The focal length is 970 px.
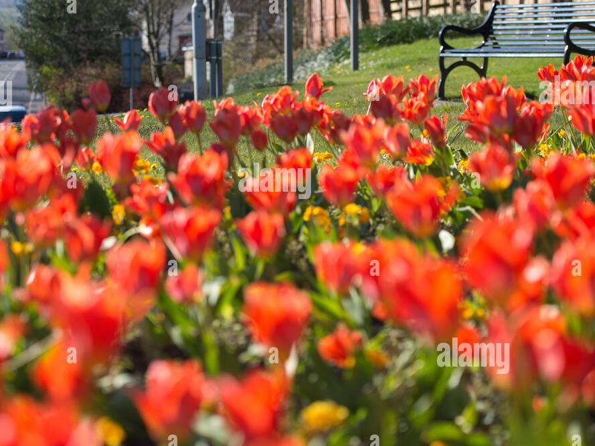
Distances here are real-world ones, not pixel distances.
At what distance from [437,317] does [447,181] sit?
6.87 ft

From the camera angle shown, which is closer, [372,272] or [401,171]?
[372,272]

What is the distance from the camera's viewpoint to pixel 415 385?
74.5 inches

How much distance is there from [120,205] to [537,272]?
1918mm

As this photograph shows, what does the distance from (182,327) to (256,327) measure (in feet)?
1.30

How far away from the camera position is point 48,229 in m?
2.15

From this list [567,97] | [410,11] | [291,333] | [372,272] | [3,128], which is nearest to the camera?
[291,333]

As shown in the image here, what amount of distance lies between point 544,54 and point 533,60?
17.5 ft

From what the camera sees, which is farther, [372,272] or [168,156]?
[168,156]

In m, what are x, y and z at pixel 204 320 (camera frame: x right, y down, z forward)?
(-0.18, 0.19, 1.93)

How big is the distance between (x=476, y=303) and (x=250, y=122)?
1221 millimetres

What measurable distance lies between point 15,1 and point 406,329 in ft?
196

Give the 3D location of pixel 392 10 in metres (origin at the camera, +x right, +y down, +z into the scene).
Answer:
(3.22, -7.25, 33.11)

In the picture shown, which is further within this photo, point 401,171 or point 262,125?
point 262,125

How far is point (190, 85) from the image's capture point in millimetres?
54980

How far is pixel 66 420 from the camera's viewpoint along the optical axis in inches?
43.8

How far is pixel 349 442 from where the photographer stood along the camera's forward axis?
190 cm

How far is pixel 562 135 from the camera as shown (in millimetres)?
5363

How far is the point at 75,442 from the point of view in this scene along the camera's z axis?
1.11 metres

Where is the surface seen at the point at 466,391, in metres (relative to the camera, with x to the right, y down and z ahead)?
(0.35, 0.35, 2.01)

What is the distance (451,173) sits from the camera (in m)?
3.79

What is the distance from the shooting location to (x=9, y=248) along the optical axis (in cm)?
268

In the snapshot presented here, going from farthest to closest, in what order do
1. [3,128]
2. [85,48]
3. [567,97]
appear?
[85,48]
[567,97]
[3,128]
